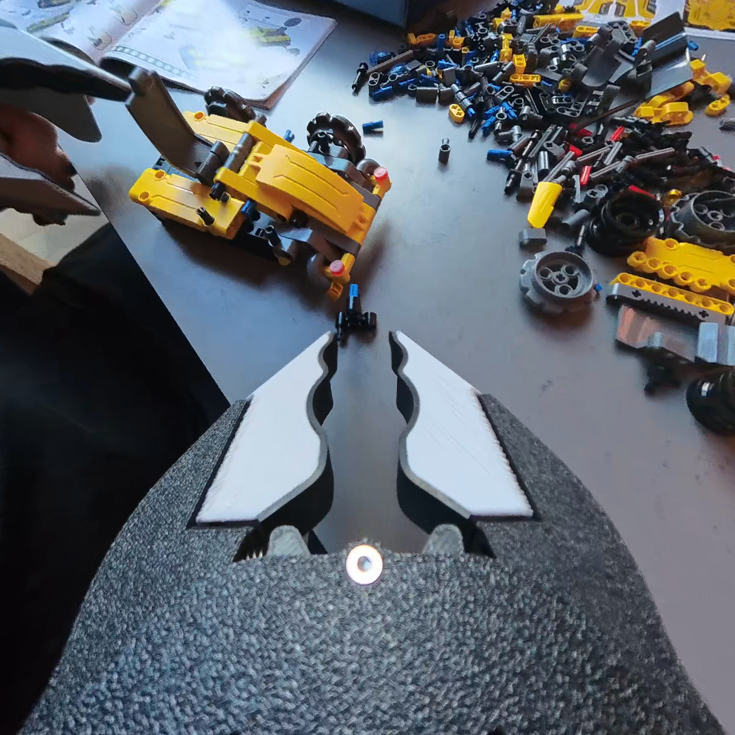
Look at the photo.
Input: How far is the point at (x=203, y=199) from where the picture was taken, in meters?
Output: 0.176 m.
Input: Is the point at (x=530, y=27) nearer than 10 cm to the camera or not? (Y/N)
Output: N.
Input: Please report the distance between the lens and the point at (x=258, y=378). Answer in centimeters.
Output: 17.2 cm.
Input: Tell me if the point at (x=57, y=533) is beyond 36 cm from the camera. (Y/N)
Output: N.
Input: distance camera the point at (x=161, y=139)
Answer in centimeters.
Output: 16.3 cm.
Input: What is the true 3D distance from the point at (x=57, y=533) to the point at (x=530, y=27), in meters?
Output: 0.480 m.
